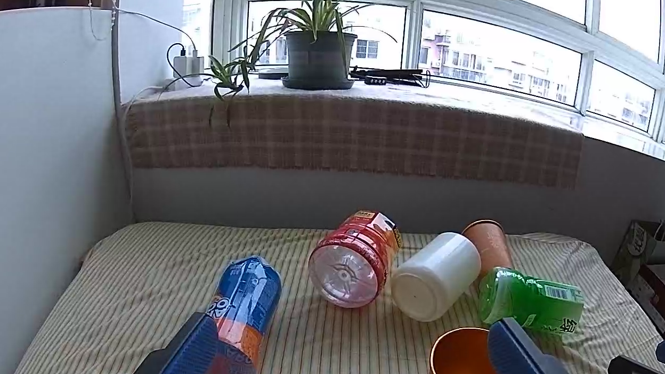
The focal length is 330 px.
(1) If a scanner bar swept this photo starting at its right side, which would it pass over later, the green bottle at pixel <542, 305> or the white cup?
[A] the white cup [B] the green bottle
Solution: A
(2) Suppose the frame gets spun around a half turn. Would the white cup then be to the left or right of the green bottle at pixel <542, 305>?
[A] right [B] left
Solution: A
